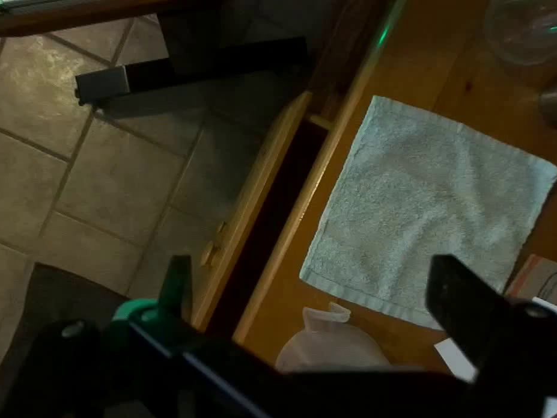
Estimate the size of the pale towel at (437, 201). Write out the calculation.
Real size: about 21.8 cm
Edge pixels: (389, 314), (469, 128)
Apparent size = sqrt((469 - 389)^2 + (314 - 128)^2) = 202 px
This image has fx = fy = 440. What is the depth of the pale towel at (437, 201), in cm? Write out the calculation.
Depth = focal length * real size / apparent size = 440 * 21.8 / 202 = 47.5 cm
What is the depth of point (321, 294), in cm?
49.4
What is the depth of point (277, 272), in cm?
49.0
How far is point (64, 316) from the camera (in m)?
1.456
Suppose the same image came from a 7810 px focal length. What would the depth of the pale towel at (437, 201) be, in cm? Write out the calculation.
Depth = focal length * real size / apparent size = 7810 * 21.8 / 202 = 842.9 cm
